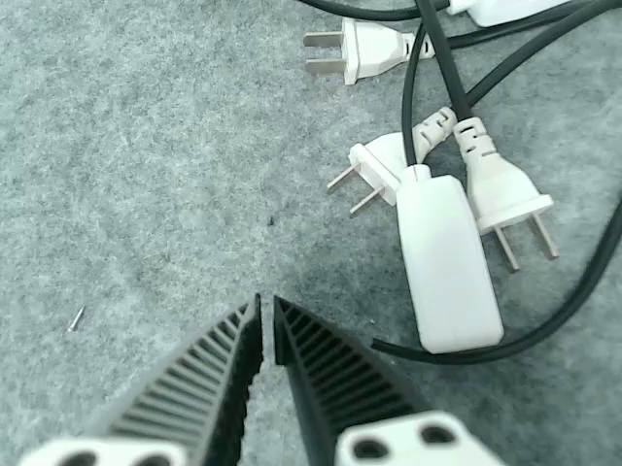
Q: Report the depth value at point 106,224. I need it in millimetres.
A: It's 178 mm away.
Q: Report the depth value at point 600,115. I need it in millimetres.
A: It's 151 mm away.
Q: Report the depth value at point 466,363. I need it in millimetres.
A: It's 136 mm away.
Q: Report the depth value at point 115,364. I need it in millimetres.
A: It's 162 mm away.
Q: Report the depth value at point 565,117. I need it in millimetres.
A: It's 153 mm away.
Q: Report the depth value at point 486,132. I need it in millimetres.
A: It's 148 mm away.
